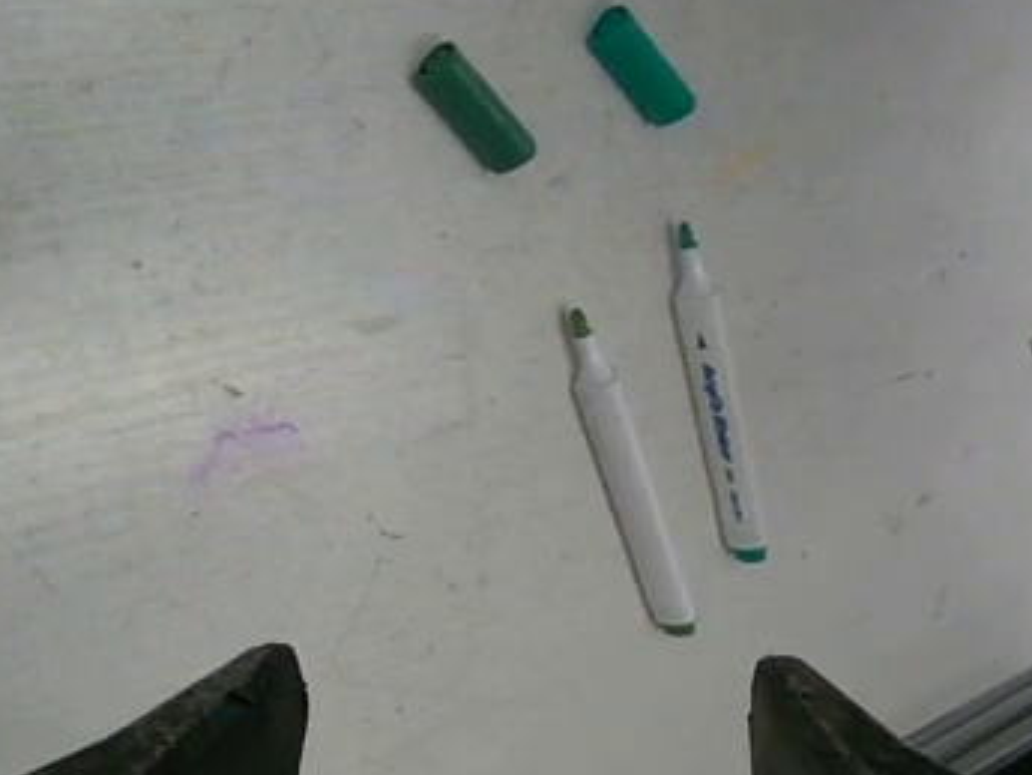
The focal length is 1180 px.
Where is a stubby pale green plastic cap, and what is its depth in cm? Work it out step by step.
Position in the image: (635, 64)
Edge pixels: (601, 19), (678, 118)
Size in pixels = √((678 - 601)² + (118 - 19)²) = 125 px
Real size ≈ 3.1 cm
Depth = focal length · real size / size in pixels = 1180 · 3.1 / 125 = 29.3 cm
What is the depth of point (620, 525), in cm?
34.4
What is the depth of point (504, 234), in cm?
28.7
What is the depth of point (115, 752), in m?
0.11
